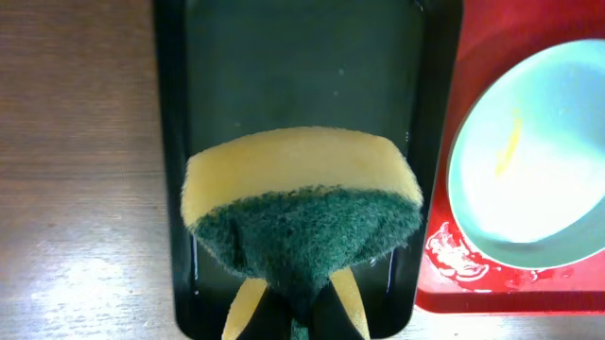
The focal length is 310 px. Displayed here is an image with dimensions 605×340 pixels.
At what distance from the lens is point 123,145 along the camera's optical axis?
0.237m

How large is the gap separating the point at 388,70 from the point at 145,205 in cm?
22.1

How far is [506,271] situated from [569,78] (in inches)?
7.04

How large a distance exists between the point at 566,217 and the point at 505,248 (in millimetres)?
63

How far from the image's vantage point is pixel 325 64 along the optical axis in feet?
0.750

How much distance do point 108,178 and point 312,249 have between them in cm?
23.1

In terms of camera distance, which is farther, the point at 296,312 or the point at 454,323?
the point at 454,323

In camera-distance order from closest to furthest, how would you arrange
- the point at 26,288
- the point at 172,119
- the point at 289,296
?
the point at 289,296 < the point at 172,119 < the point at 26,288

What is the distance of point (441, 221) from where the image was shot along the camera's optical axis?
273mm

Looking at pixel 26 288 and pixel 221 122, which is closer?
pixel 221 122

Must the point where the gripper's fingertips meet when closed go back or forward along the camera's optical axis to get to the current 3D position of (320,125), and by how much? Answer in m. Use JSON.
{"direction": "forward", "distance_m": 0.145}

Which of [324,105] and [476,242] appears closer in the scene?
[324,105]

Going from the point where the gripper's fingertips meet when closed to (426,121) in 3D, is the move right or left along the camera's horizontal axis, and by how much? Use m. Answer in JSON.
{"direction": "right", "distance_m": 0.093}

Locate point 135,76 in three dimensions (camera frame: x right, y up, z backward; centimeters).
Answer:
(-12.4, 6.9, -22.5)

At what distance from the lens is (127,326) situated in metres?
0.279

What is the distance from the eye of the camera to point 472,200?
0.876 feet

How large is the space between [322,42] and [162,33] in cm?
10.8

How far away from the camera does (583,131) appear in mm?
257

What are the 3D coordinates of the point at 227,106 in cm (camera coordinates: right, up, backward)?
(-5.8, 4.9, -23.1)

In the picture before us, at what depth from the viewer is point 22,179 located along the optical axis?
0.237 m

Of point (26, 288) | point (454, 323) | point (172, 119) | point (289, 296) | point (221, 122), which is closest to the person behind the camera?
point (289, 296)

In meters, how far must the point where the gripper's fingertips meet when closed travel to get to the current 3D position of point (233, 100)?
0.169

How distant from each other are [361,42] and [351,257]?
189mm

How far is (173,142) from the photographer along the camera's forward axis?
210 mm

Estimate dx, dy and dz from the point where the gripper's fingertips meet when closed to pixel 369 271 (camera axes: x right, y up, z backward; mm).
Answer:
(60, -58, -184)

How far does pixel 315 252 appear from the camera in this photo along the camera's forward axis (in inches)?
2.93

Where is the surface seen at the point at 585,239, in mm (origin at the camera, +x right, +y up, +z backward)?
(259, -63, -279)
